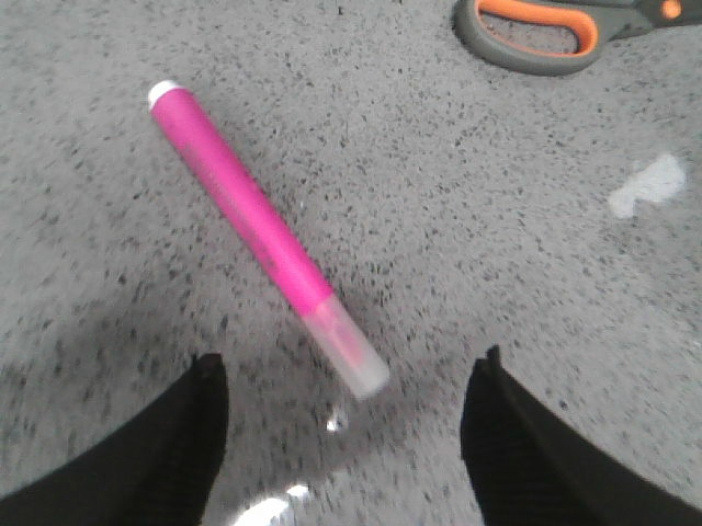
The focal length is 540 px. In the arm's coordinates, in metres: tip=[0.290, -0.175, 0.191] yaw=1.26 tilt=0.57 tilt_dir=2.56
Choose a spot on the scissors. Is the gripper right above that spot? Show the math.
Scissors: at (596, 22)
Spot straight below the gripper: (305, 374)
Error right in the picture ~ 0.123 m
Error up in the picture ~ 0.156 m
Picture right, in the arm's axes = (cos(yaw), sin(yaw)) = (cos(1.26), sin(1.26)) = (0.306, 0.952)
Picture up, in the arm's axes = (-sin(yaw), cos(yaw)) = (-0.952, 0.306)
Move = error right * picture right + error up * picture up = 0.123 * (0.306, 0.952) + 0.156 * (-0.952, 0.306) = (-0.111, 0.165) m
Target = tip + move = (0.290, -0.175) + (-0.111, 0.165) = (0.179, -0.010) m
Distance to move = sqrt((-0.111)**2 + 0.165**2) = 0.199 m
Lined up (within 0.02 m)? 0.199 >= 0.02, so no
